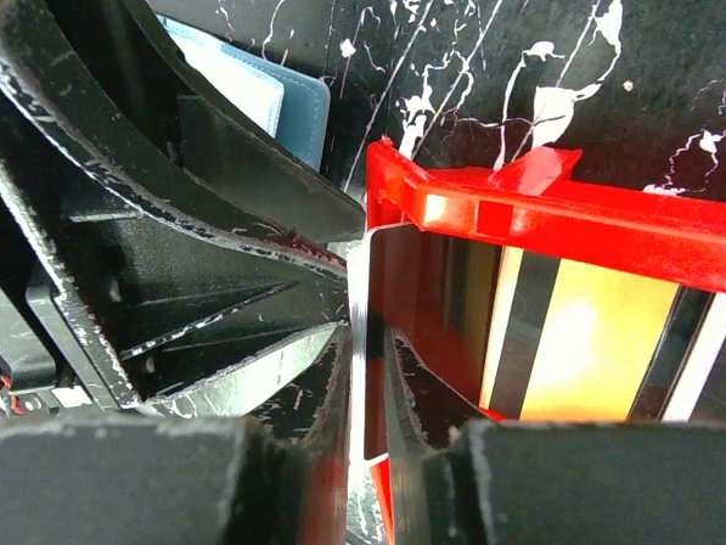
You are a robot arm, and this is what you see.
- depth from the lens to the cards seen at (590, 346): 6.4 in
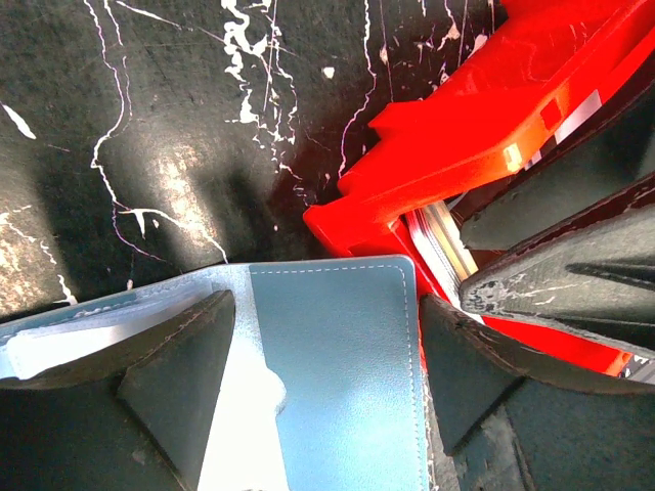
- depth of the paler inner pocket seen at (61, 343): 4.6 in
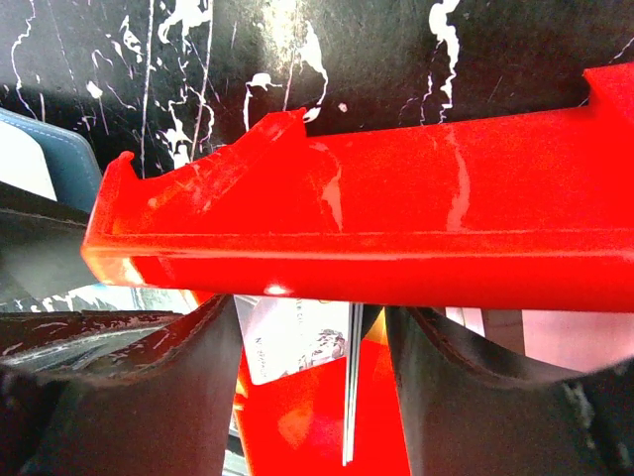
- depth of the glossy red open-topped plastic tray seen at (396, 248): 2.3 in
